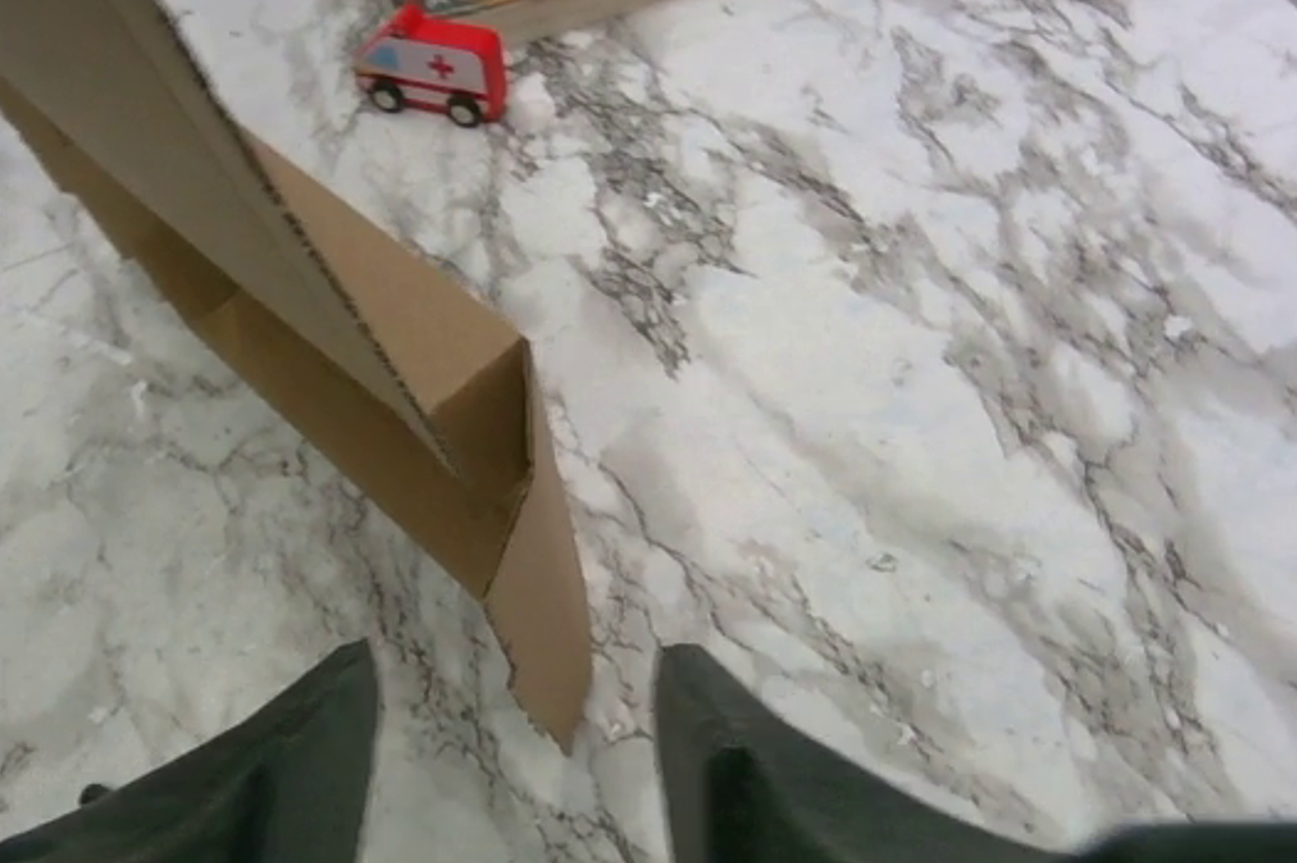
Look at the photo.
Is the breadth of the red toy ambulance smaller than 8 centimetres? yes
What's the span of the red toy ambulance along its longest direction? approx. 6.5 centimetres
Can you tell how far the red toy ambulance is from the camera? approx. 41.5 centimetres
